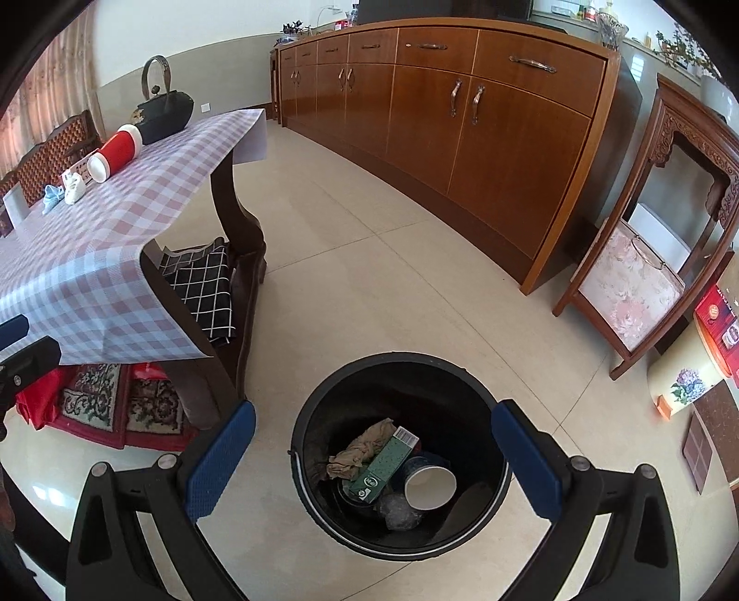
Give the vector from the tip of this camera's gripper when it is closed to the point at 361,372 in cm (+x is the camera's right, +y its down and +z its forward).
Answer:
(-1.5, 2.8, 20.5)

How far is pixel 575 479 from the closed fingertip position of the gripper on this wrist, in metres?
0.094

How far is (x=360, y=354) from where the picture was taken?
0.622m

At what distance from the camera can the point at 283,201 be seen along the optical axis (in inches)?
40.87

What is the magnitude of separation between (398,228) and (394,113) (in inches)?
19.58

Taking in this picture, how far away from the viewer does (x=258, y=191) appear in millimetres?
1101

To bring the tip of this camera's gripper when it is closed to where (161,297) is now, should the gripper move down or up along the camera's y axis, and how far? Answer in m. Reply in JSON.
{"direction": "up", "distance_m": 0.053}

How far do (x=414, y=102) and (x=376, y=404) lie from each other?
98.7cm

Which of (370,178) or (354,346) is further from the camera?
(370,178)

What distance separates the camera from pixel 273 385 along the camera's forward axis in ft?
1.831

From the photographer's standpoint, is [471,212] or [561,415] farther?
[471,212]

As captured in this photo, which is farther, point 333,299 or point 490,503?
point 333,299

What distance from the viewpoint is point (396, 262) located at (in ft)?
2.708

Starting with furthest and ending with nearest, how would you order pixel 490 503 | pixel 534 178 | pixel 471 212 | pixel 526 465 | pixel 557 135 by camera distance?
pixel 471 212
pixel 534 178
pixel 557 135
pixel 490 503
pixel 526 465

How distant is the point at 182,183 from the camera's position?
227mm

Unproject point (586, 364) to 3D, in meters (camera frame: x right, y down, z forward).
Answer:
(0.609, 0.130, 0.633)

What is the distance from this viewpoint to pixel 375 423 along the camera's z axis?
1.545 ft

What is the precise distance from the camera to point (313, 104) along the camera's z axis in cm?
136.6

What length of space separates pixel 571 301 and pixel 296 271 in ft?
2.623

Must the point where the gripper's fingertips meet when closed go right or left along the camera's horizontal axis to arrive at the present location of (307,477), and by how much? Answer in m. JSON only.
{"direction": "left", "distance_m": 0.067}

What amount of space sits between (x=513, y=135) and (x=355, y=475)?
0.865 m

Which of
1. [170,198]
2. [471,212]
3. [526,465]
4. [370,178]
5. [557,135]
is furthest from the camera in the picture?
[370,178]

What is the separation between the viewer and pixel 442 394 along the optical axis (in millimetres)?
368

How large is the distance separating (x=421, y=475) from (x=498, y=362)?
1.251 feet

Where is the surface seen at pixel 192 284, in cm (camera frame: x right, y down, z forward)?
(-41.5, -7.9, 55.6)

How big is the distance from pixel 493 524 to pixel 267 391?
1.737 feet

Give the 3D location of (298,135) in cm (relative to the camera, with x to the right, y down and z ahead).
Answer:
(-54.4, -133.0, 170.0)
